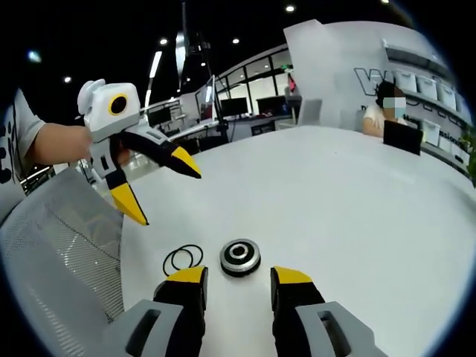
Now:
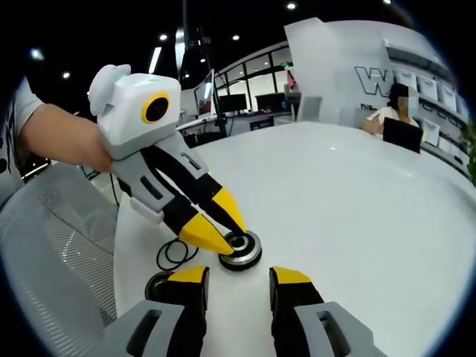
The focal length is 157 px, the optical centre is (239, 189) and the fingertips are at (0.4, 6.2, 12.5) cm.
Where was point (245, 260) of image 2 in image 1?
[245, 267]
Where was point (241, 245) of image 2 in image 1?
[241, 253]
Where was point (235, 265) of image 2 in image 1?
[235, 271]
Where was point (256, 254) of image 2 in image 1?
[255, 261]
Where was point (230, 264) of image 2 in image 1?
[230, 270]
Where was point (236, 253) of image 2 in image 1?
[236, 260]
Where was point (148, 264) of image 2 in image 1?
[155, 272]
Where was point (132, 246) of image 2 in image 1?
[138, 254]
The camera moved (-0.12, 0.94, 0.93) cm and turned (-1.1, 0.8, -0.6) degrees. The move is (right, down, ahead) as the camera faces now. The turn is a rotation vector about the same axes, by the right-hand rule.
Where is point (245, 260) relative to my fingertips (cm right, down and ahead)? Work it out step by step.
Same point in image 1: (245, 267)
Lens distortion: small
Without the rotation = (245, 267) rotated by (1.1, -0.8, 0.6) degrees = (242, 263)
Shift in x = 242 - 245 = -3 px, too small to triangulate
Depth ≈ 13.1 cm
Right of the camera ≈ 0.5 cm
Down from the camera ≈ 6.4 cm
From the fingertips = (right, down, depth) - fingertips = (0.5, 6.4, 13.1) - (0.4, 6.2, 12.5) = (0.1, 0.2, 0.6) cm
Would closing now pinch that exact spot? maybe
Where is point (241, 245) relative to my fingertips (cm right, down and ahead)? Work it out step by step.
Same point in image 1: (241, 253)
Lens distortion: small
Without the rotation = (241, 253) rotated by (1.1, -0.8, 0.6) degrees = (238, 250)
Shift in y = 250 - 245 = 5 px, too small to triangulate
Depth ≈ 14.2 cm
Right of the camera ≈ 0.2 cm
Down from the camera ≈ 5.3 cm
From the fingertips = (right, down, depth) - fingertips = (0.2, 5.3, 14.2) - (0.4, 6.2, 12.5) = (-0.2, -0.9, 1.7) cm
Would closing now pinch that exact spot? no
